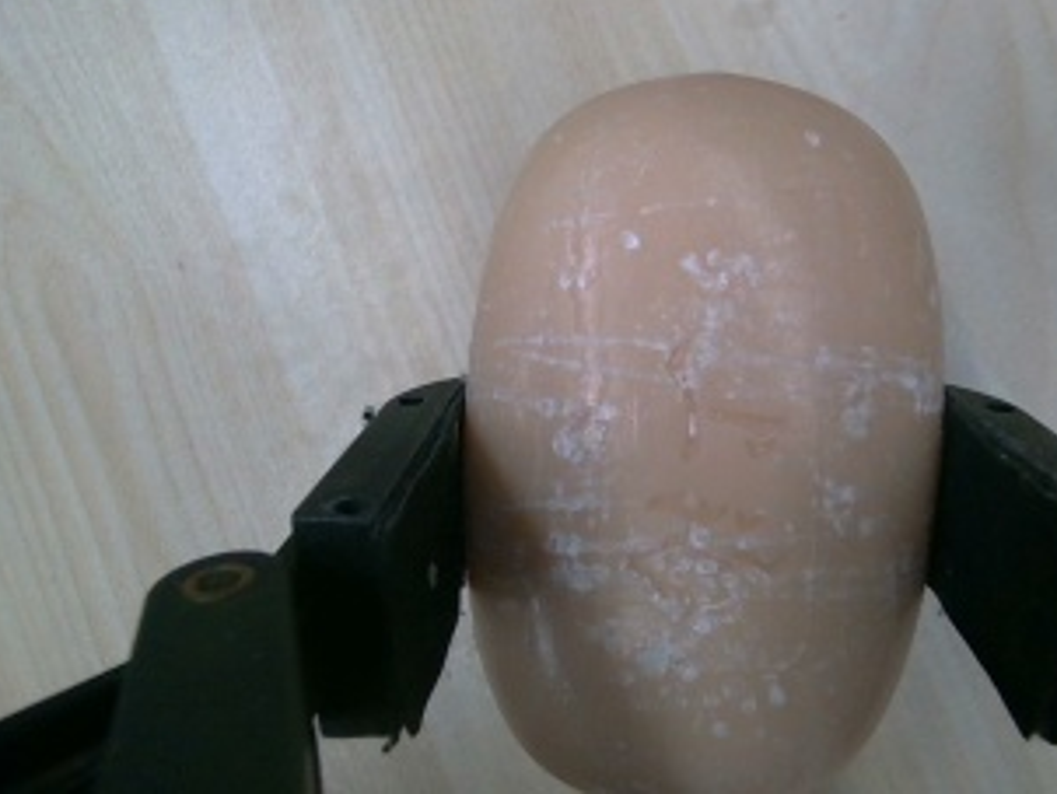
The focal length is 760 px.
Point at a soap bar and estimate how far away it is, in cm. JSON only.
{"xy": [705, 407], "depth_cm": 7.5}
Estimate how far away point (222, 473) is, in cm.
14.7
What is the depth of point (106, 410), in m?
0.15
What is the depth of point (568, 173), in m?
0.08
